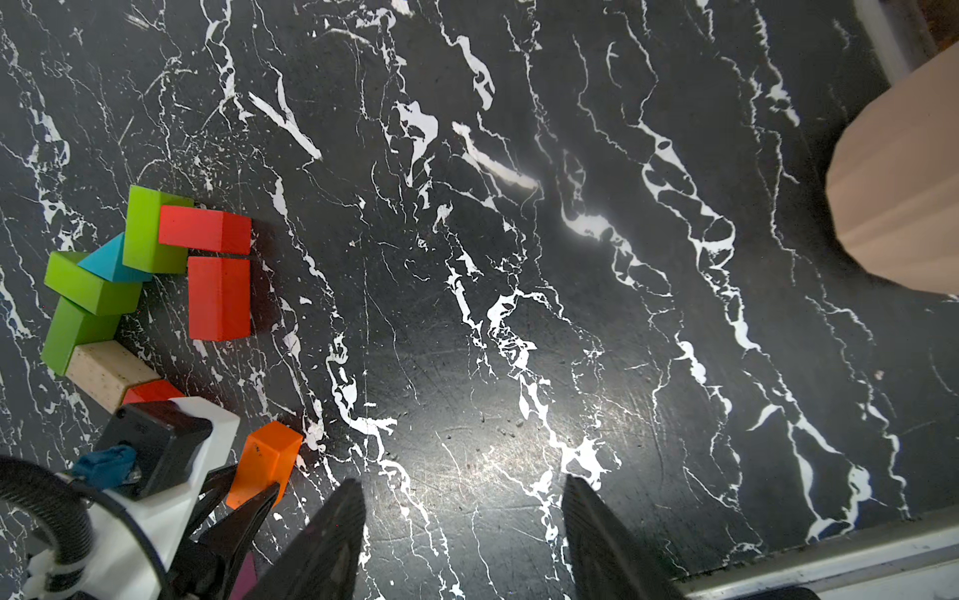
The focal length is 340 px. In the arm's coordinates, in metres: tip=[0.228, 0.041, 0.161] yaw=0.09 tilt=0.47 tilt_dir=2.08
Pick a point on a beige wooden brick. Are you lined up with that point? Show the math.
Beige wooden brick: at (105, 369)
Where the gripper would land: (510, 370)
Error right in the image ≈ -0.333 m
Error up in the image ≈ -0.010 m
Image right, in the arm's axes = (cos(yaw), sin(yaw)) = (cos(0.09), sin(0.09)) = (0.996, 0.090)
Image up, in the arm's axes = (-sin(yaw), cos(yaw)) = (-0.090, 0.996)
Move = error right × image right + error up × image up = -0.333 × (0.996, 0.090) + (-0.010) × (-0.090, 0.996) = (-0.331, -0.040) m
New position = tip + move = (0.228, 0.041) + (-0.331, -0.040) = (-0.103, 0.001) m
Length of the move = √((-0.331)² + (-0.040)²) = 0.333 m
Lined up (within 0.02 m)? 0.333 ≥ 0.02, so no
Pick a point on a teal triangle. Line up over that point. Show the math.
Teal triangle: at (105, 263)
Where the gripper would land: (510, 370)
Error right in the image ≈ -0.324 m
Error up in the image ≈ 0.071 m
Image right, in the arm's axes = (cos(yaw), sin(yaw)) = (cos(0.09), sin(0.09)) = (0.996, 0.090)
Image up, in the arm's axes = (-sin(yaw), cos(yaw)) = (-0.090, 0.996)
Move = error right × image right + error up × image up = -0.324 × (0.996, 0.090) + 0.071 × (-0.090, 0.996) = (-0.329, 0.042) m
New position = tip + move = (0.228, 0.041) + (-0.329, 0.042) = (-0.101, 0.083) m
Length of the move = √((-0.329)² + 0.042²) = 0.332 m
Already lined up (within 0.02 m)? 0.332 ≥ 0.02, so no
